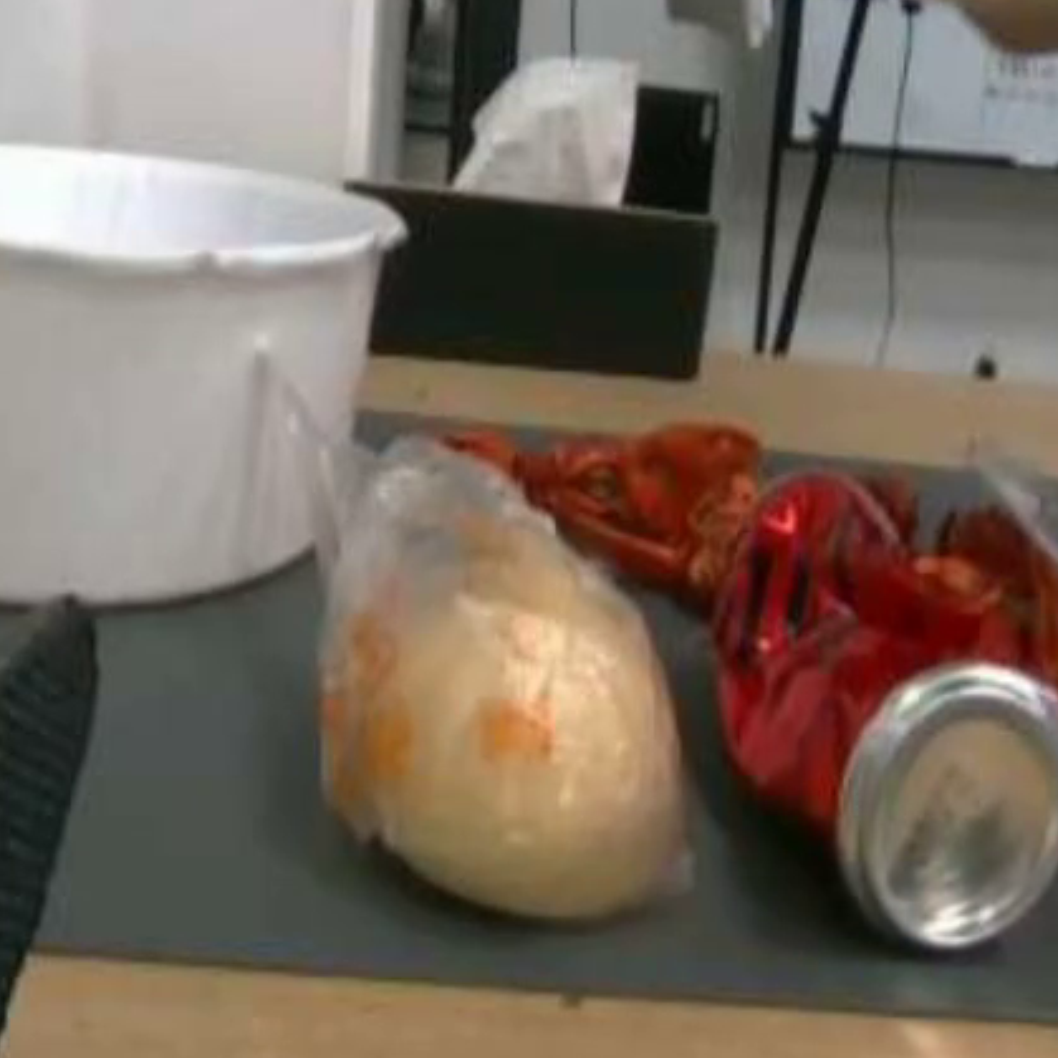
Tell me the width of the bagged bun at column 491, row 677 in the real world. 74 mm
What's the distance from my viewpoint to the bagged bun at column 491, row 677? 257 mm
